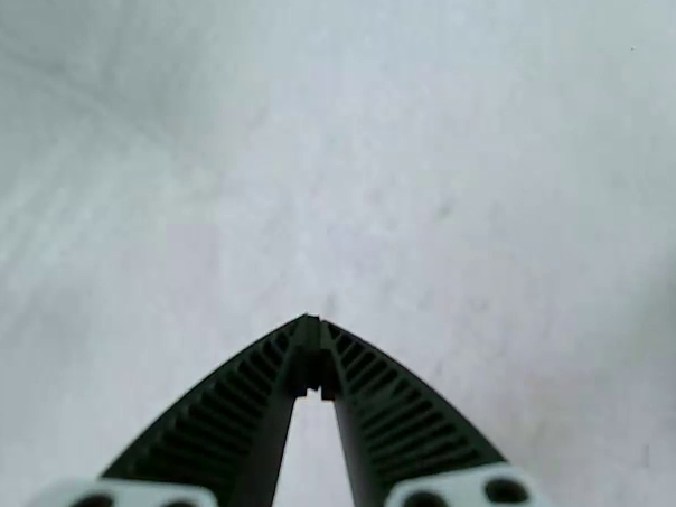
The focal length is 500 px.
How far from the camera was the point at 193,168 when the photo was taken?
19.3 centimetres

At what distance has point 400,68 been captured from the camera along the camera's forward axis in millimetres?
207

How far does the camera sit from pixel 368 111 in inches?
8.08

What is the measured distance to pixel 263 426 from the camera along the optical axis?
92mm

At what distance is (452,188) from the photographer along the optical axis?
0.706ft

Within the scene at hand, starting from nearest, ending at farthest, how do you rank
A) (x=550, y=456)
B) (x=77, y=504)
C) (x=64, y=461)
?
1. (x=77, y=504)
2. (x=64, y=461)
3. (x=550, y=456)

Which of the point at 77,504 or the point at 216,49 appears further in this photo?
the point at 216,49

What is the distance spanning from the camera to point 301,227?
0.666 ft

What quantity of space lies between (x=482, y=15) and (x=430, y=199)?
8.0cm

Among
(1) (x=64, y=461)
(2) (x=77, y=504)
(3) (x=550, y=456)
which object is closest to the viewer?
(2) (x=77, y=504)

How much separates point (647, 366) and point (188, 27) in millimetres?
253

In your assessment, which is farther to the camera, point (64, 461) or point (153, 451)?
point (64, 461)

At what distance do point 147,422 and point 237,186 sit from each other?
0.098 m

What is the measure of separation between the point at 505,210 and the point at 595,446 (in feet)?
0.404

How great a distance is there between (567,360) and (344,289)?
0.370 feet

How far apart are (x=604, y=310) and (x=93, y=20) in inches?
9.63

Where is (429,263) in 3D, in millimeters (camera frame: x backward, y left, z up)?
(-216, -39, -4)

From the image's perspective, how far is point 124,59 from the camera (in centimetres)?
18.5

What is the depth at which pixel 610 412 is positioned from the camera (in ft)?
0.791

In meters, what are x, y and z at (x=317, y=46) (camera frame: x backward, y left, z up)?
(-0.199, 0.008, 0.081)

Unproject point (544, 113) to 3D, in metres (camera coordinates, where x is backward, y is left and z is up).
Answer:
(-0.222, -0.090, 0.061)

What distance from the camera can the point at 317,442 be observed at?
0.211 meters

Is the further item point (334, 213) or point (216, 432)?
point (334, 213)
